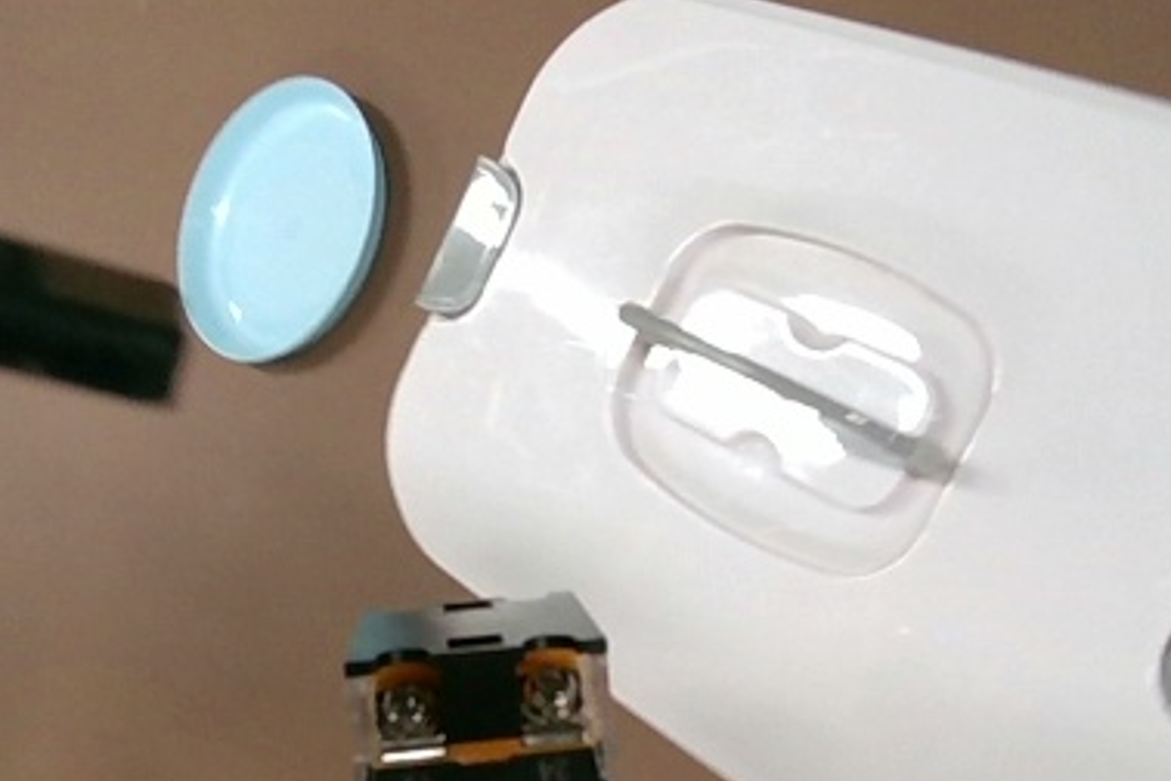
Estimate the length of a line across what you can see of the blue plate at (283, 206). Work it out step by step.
Actual size ~ 17.8 cm
Edge pixels: (281, 82), (281, 354)
Size in the image = 354 - 82 = 272 px
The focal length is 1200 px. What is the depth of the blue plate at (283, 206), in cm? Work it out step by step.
Distance = focal length * actual size / size in the image = 1200 * 17.8 / 272 = 78.5 cm
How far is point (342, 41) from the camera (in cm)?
76.1
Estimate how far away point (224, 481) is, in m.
0.78
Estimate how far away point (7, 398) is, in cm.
94.5
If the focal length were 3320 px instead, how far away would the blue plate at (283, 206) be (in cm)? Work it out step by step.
Distance = focal length * actual size / size in the image = 3320 * 17.8 / 272 = 217.3 cm
